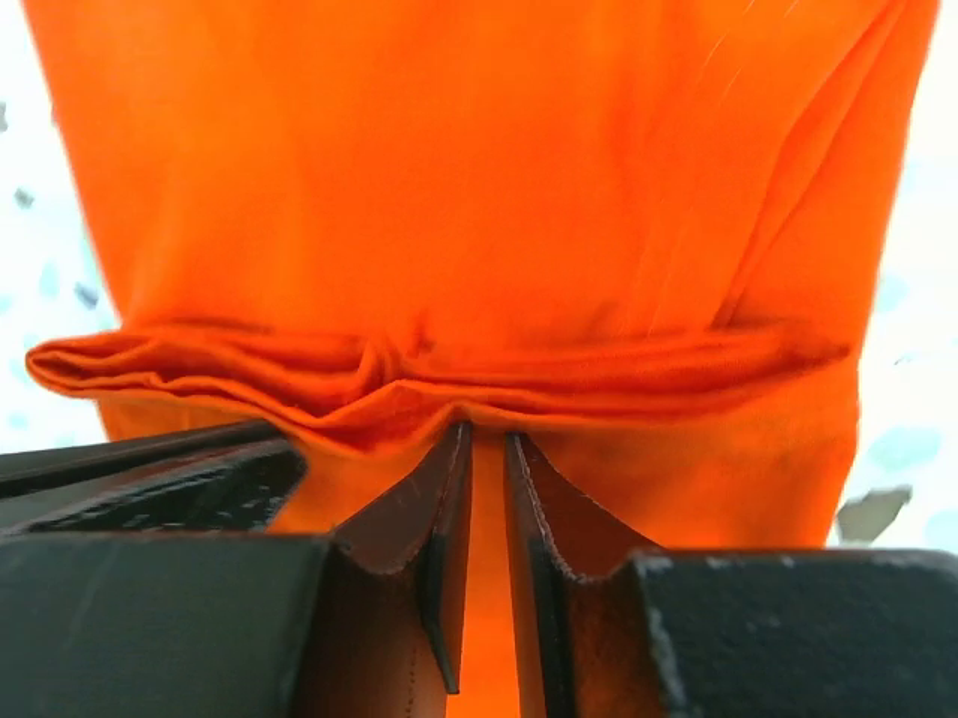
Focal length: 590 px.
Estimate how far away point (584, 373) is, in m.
0.138
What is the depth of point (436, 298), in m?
0.147
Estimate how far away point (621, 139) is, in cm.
12.6
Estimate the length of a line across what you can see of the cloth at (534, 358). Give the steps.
True size ~ 22.1 cm
Edge pixels: (27, 358), (856, 358)
Size in pixels = 856 - 27 = 829 px
